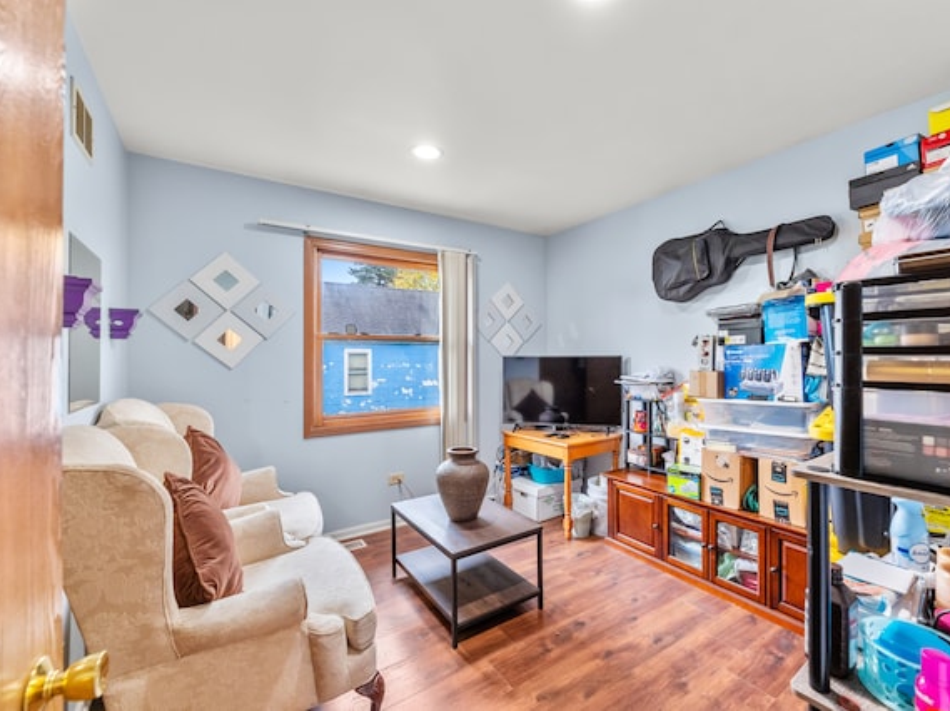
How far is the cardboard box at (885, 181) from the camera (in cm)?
210.4
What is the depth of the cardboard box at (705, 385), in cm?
260.4
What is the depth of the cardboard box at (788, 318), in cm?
234.4
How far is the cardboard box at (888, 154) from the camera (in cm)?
205.1
